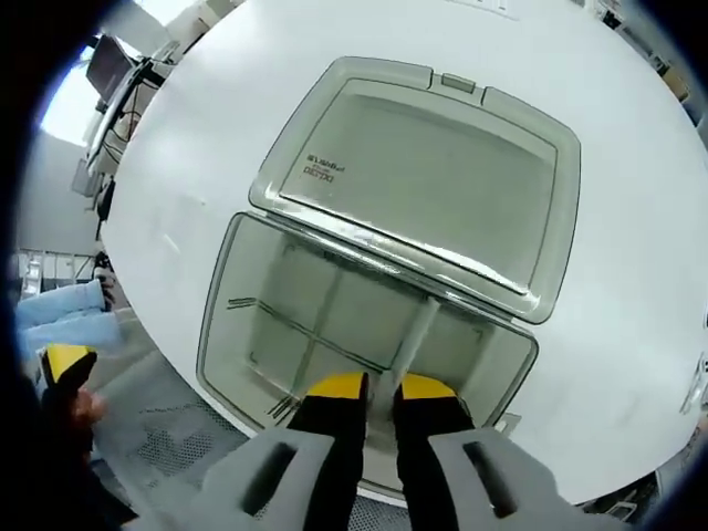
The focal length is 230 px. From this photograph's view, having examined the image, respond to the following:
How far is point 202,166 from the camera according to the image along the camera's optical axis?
17.3 cm

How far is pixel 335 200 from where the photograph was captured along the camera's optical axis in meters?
0.11

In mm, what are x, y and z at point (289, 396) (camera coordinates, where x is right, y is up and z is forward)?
(-60, -93, 144)

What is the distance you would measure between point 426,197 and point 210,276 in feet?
0.58

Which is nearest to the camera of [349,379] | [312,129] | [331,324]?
[349,379]

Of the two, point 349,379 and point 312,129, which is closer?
point 349,379

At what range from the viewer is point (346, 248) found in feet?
0.32

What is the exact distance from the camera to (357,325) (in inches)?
5.47

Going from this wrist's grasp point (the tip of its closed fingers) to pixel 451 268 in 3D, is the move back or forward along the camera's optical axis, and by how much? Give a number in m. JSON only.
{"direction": "back", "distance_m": 0.026}

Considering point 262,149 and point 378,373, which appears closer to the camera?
point 378,373

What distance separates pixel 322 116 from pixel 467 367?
17.6 centimetres

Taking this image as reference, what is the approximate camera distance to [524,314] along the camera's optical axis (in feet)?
0.29

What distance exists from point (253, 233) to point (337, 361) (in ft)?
0.31

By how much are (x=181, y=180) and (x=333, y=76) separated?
19.9cm

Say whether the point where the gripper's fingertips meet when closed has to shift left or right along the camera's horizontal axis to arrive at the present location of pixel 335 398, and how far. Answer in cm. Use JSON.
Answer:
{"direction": "left", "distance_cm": 2.5}

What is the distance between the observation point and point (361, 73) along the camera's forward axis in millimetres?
112

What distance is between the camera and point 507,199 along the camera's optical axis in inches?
4.06

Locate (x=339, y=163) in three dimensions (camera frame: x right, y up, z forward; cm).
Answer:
(-1.8, 5.7, 11.6)

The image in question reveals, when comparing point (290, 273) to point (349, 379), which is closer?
point (349, 379)

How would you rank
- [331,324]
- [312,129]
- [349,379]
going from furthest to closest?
[331,324], [312,129], [349,379]

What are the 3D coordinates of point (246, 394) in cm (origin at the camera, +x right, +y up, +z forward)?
(-8.5, -8.4, 12.4)

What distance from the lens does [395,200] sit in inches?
4.39

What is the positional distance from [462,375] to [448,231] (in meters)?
0.09

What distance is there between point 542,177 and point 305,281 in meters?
0.16

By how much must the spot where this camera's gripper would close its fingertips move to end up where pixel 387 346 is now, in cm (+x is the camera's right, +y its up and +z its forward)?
(-0.2, 0.8, 0.8)

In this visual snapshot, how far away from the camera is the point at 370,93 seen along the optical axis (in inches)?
4.57

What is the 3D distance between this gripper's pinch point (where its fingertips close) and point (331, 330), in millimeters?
43
